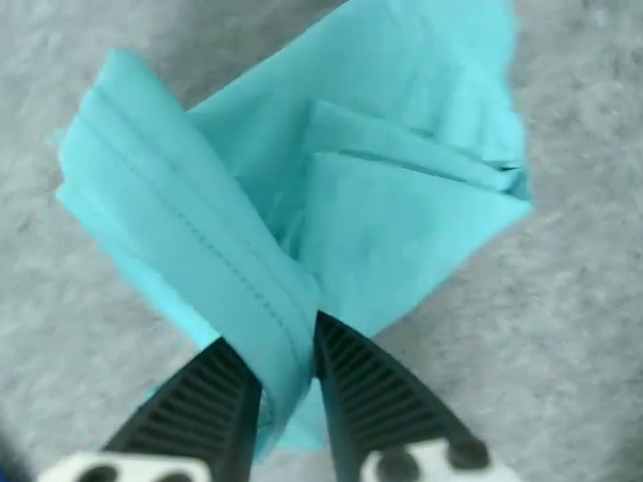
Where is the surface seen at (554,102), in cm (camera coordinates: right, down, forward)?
(10.5, -6.2, 20.3)

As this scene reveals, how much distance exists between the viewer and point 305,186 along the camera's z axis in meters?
0.20

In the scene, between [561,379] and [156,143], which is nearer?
[156,143]

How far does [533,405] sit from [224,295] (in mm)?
191

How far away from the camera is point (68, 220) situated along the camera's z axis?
0.22m

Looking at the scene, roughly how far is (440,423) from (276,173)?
13.4cm

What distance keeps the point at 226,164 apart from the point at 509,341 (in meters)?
0.16

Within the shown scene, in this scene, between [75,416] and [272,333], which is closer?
[272,333]

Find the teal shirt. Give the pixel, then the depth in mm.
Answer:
[382, 201], 193 mm

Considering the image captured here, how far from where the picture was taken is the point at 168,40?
20.4cm

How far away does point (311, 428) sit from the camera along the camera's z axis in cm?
22.4

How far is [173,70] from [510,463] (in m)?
0.26

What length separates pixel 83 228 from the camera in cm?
22.3

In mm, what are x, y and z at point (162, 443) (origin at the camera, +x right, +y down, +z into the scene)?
(-28, 36, 81)

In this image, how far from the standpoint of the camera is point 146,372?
238mm

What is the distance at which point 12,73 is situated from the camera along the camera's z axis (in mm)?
209

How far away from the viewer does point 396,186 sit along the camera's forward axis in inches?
7.52
